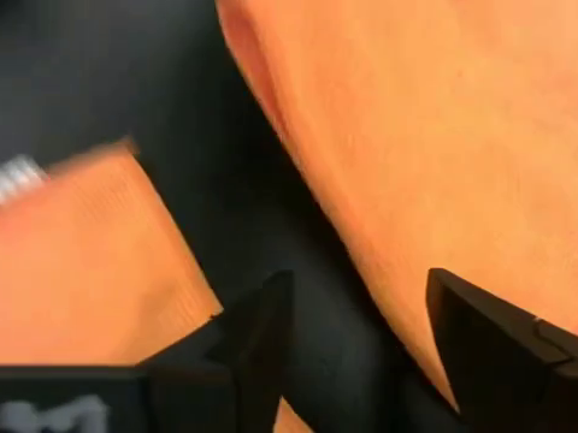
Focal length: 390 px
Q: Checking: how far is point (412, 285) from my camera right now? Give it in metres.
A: 0.125m
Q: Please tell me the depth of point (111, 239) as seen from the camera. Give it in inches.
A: 5.0in
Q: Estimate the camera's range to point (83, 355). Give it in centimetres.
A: 11.0cm
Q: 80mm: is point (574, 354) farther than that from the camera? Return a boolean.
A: False
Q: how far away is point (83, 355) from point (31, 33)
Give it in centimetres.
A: 15.3cm
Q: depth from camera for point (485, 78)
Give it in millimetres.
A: 160mm
